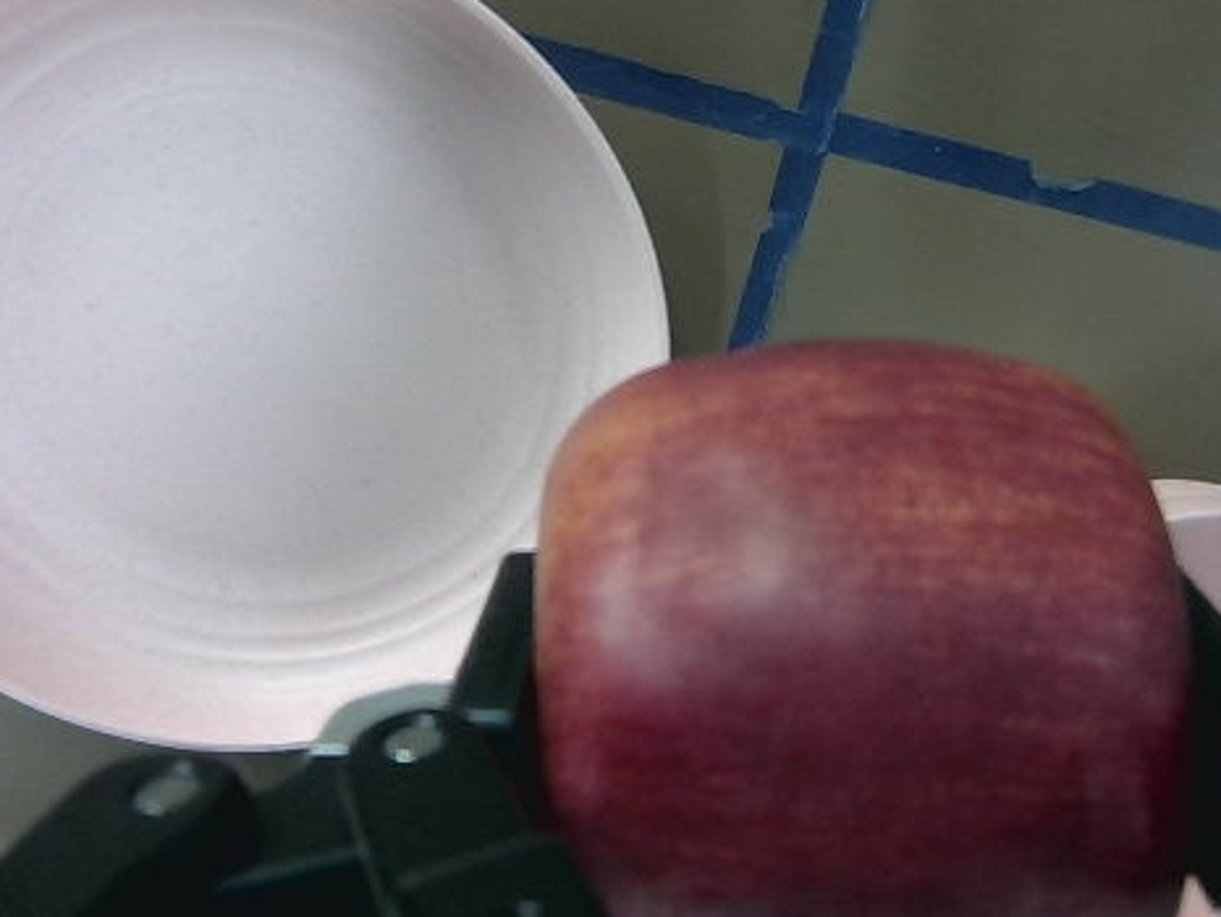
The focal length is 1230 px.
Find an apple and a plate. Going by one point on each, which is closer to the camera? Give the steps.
Apple: pixel (863, 643), depth ≈ 11.3 cm
Plate: pixel (273, 263), depth ≈ 28.1 cm
Compare the depths: 11.3 < 28.1
Closer: apple
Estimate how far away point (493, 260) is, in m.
0.283
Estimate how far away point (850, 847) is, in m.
0.111
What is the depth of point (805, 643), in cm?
11.2
